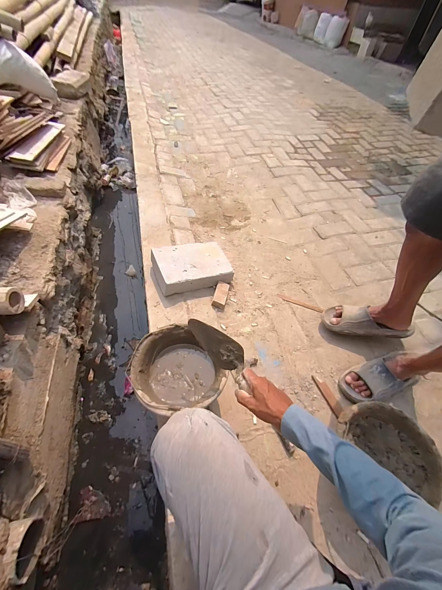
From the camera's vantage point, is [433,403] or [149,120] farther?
[149,120]

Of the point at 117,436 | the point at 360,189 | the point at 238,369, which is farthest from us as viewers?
the point at 360,189

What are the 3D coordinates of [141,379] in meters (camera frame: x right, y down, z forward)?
(-0.211, 0.223, 0.656)

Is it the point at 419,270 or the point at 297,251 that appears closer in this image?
the point at 419,270

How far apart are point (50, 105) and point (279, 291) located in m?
2.338

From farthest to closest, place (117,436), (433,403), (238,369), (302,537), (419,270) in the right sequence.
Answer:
1. (117,436)
2. (433,403)
3. (419,270)
4. (238,369)
5. (302,537)

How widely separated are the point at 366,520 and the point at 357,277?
3.379 feet

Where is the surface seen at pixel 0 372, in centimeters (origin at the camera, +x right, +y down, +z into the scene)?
(-60.4, 21.3, 68.1)

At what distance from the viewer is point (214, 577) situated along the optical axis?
0.359 metres

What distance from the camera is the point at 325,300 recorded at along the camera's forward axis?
3.613 feet

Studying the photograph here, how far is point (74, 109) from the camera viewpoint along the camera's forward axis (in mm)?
2049

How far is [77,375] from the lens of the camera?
3.843ft

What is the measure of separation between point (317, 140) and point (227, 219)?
1685 mm

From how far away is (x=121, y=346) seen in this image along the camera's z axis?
4.198ft

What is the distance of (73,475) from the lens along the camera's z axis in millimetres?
957

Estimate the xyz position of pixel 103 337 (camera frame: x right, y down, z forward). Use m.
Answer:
(-0.618, 0.221, 1.303)

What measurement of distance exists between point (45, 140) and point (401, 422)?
2047 millimetres

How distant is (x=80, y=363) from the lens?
3.931 ft

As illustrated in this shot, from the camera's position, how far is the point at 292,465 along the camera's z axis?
2.327ft

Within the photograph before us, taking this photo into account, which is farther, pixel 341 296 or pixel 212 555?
pixel 341 296

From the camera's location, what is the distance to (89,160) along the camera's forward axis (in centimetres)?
187.2

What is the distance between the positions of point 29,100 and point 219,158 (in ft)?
4.609

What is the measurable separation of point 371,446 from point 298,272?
2.438 ft
